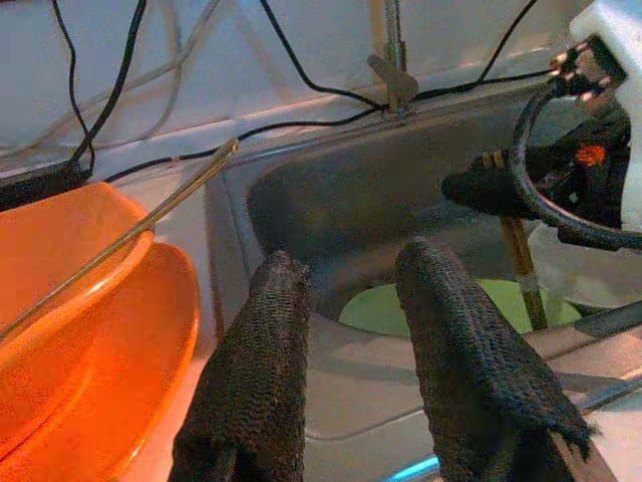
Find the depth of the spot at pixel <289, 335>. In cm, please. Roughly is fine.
7 cm
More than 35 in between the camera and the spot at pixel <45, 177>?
No
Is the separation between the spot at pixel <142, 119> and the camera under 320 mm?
No
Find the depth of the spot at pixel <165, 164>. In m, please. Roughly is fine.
0.48 m
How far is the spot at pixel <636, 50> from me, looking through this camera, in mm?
146 mm
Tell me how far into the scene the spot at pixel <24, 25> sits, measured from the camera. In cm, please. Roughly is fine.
39 cm
